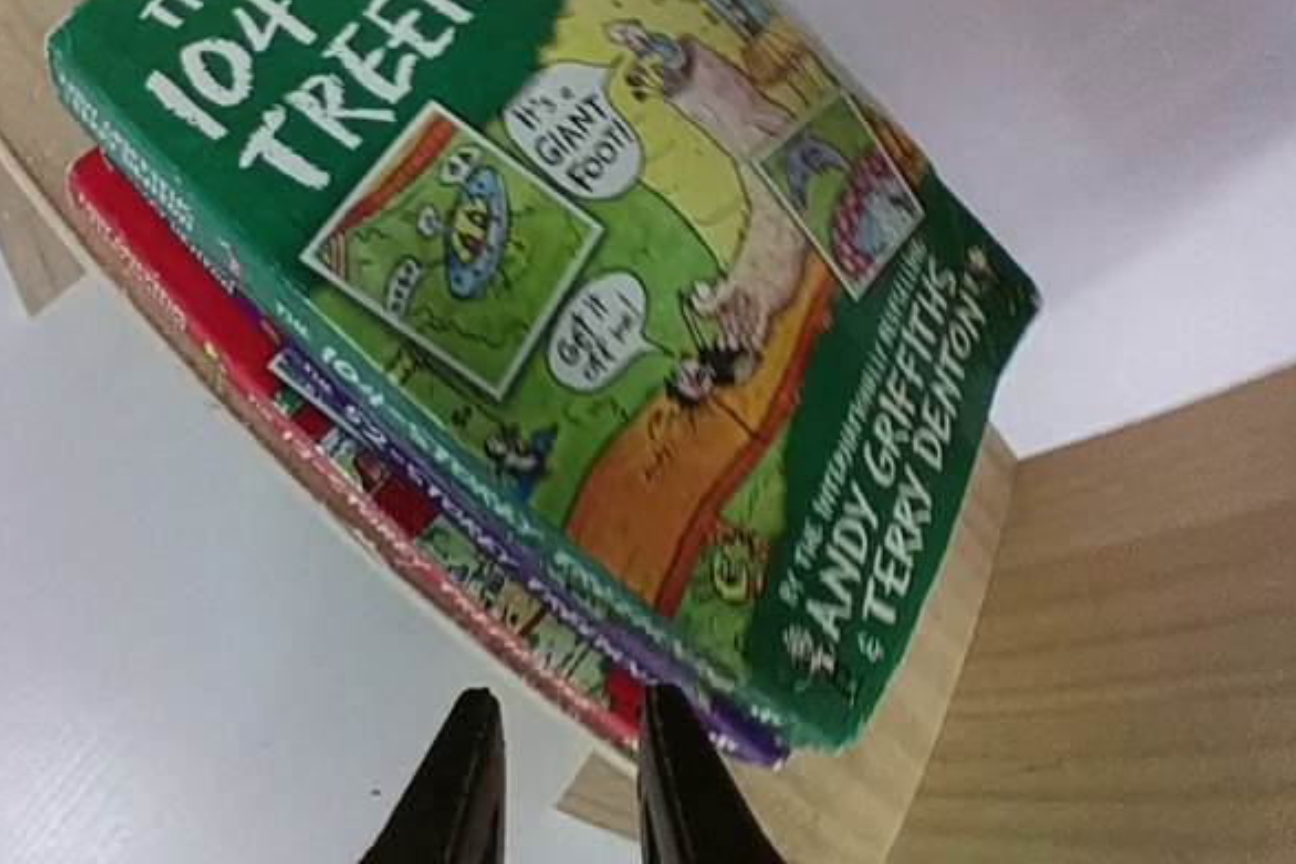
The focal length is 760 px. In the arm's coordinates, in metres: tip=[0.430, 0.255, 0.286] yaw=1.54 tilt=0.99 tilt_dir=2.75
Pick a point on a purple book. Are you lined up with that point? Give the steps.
Purple book: pixel (741, 736)
Going straight down, the gripper lands at: (293, 673)
Error right in the image: about 0.059 m
Error up in the image: about -0.010 m
Image right, in the arm's axes = (cos(yaw), sin(yaw)) = (cos(1.54), sin(1.54)) = (0.031, 1.000)
Image up, in the arm's axes = (-sin(yaw), cos(yaw)) = (-1.000, 0.031)
Move = error right * image right + error up * image up = 0.059 * (0.031, 1.000) + (-0.010) * (-1.000, 0.031) = (0.012, 0.059) m
Target = tip + move = (0.430, 0.255) + (0.012, 0.059) = (0.442, 0.314) m
Distance to move = sqrt(0.012^2 + 0.059^2) = 0.060 m
Lined up (within 0.02 m)? 0.060 >= 0.02, so no
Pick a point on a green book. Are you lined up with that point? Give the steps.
Green book: pixel (456, 89)
Going straight down, the gripper lands at: (293, 673)
Error right in the image: about -0.019 m (measured in the arm's xy plane; from this camera angle, the point appears right of the landing spot)
Error up in the image: about 0.105 m
Image right, in the arm's axes = (cos(yaw), sin(yaw)) = (cos(1.54), sin(1.54)) = (0.031, 1.000)
Image up, in the arm's axes = (-sin(yaw), cos(yaw)) = (-1.000, 0.031)
Move = error right * image right + error up * image up = -0.019 * (0.031, 1.000) + 0.105 * (-1.000, 0.031) = (-0.106, -0.016) m
Target = tip + move = (0.430, 0.255) + (-0.106, -0.016) = (0.324, 0.239) m
Distance to move = sqrt((-0.106)^2 + (-0.016)^2) = 0.107 m
Lined up (within 0.02 m)? 0.107 >= 0.02, so no
